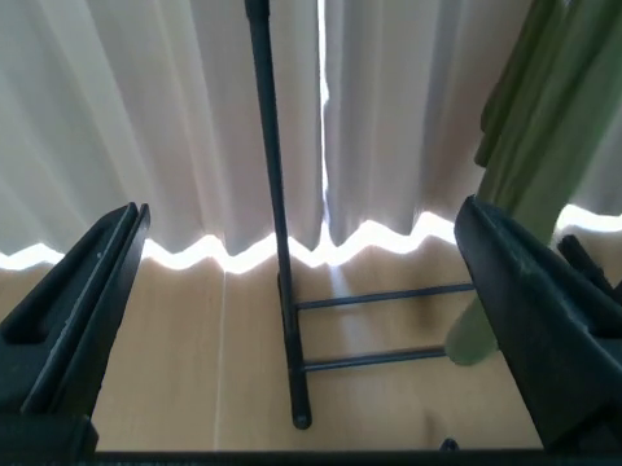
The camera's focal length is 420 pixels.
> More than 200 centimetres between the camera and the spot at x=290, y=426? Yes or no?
No
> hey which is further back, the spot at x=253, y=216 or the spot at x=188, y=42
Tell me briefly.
It's the spot at x=253, y=216.
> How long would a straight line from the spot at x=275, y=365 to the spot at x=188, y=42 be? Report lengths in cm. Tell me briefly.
I get 68.4 centimetres.
